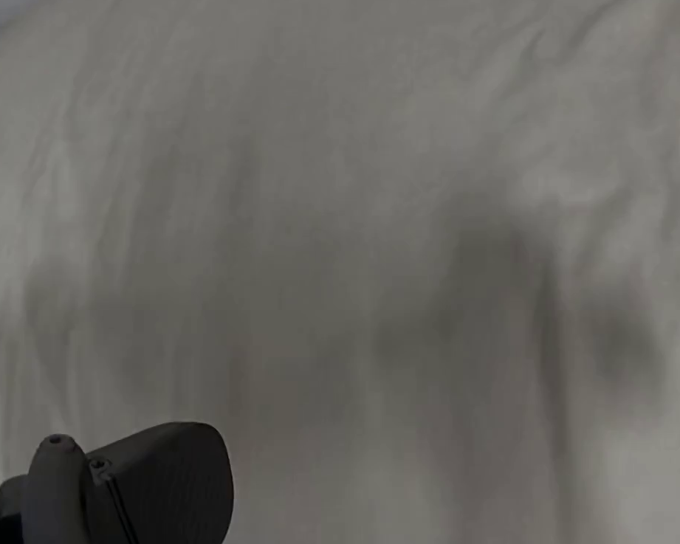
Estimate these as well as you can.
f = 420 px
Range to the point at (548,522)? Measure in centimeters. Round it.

I'd estimate 15 centimeters.

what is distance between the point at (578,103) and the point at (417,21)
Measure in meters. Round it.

Roughly 0.15 meters in a straight line.

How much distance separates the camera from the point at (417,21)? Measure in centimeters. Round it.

Its depth is about 29 centimeters.

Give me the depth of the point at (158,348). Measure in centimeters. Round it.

The camera is 24 centimeters from the point at (158,348).

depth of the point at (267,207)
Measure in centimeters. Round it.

It's roughly 26 centimeters from the lens.

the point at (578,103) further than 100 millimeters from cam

yep

